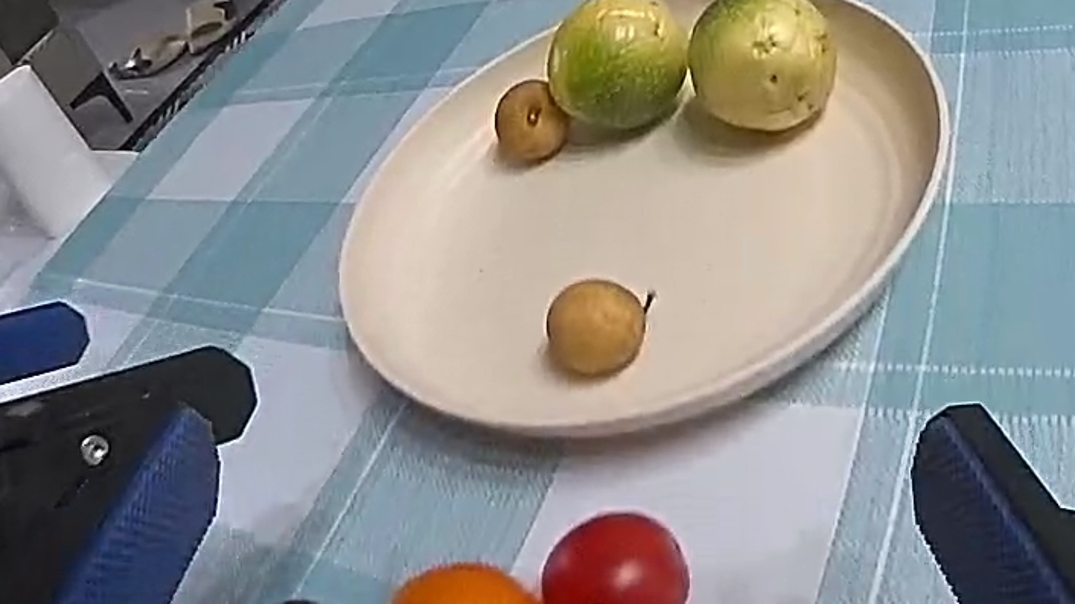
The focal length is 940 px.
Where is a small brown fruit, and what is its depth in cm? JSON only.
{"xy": [594, 321], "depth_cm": 24.3}
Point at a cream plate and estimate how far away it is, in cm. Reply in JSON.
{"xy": [763, 239], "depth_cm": 27.2}
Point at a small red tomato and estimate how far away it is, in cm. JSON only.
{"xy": [618, 581], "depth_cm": 18.2}
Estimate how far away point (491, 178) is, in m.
0.35
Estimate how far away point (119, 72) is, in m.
2.02
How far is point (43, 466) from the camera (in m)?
0.13
